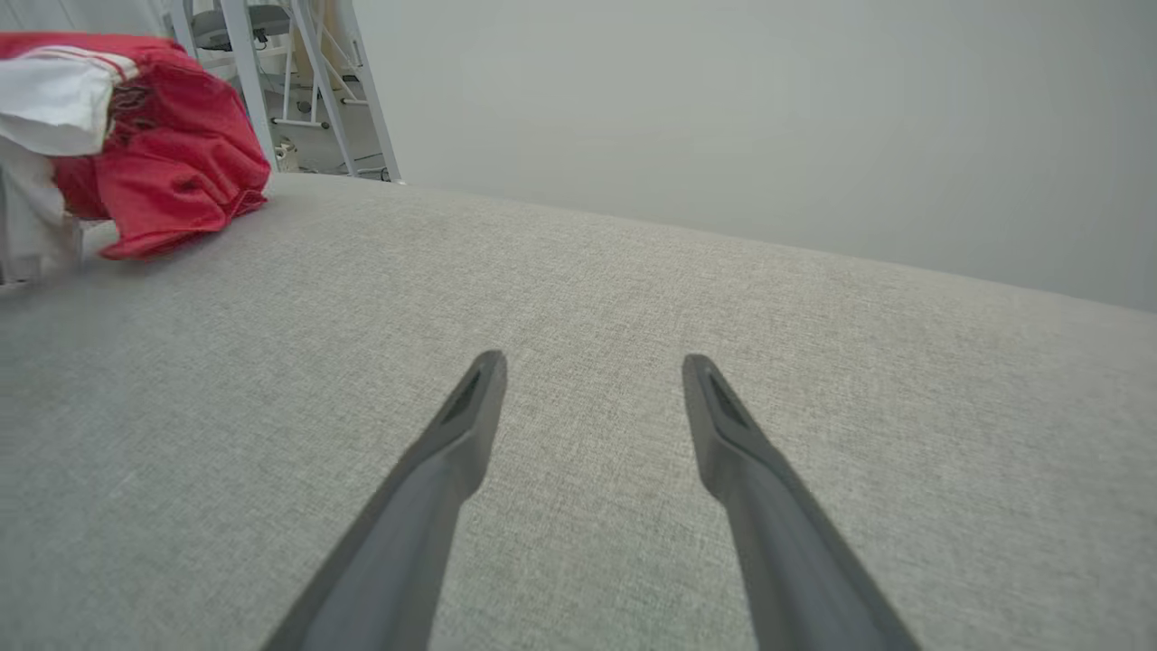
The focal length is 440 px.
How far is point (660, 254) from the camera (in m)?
0.30
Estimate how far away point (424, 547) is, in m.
0.07
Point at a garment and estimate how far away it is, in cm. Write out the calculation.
Pixel: (150, 146)
Edge pixels: (135, 36), (135, 258)
Apparent size = 258 - 36 = 222 px
True size ~ 15.2 cm
Distance = focal length * true size / apparent size = 440 * 15.2 / 222 = 30.1 cm
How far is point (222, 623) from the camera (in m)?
0.13
